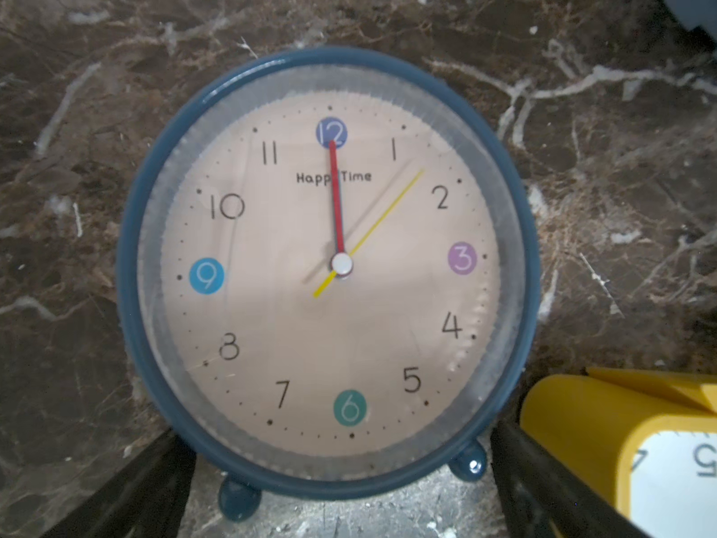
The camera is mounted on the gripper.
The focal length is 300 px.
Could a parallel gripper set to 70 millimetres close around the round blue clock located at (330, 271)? no
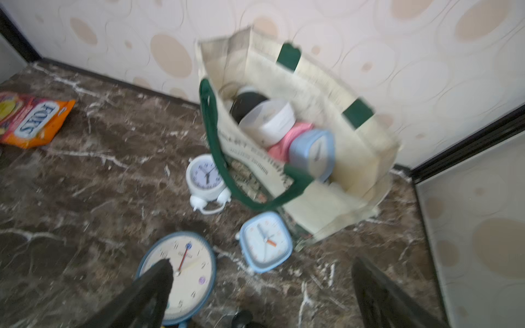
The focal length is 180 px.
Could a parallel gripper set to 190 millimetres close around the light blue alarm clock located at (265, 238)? yes
